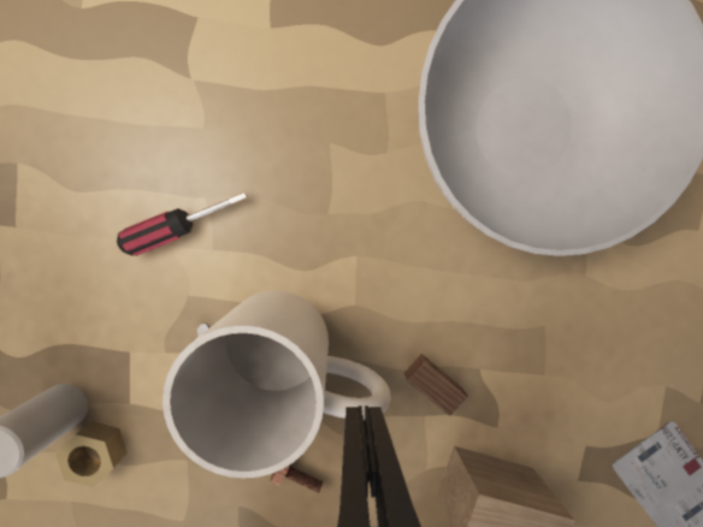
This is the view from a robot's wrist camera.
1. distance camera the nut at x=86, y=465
around 256 millimetres
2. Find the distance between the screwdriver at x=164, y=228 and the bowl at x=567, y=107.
around 261 millimetres
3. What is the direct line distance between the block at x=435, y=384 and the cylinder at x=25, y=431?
around 234 millimetres
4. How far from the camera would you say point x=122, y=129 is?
around 243 millimetres
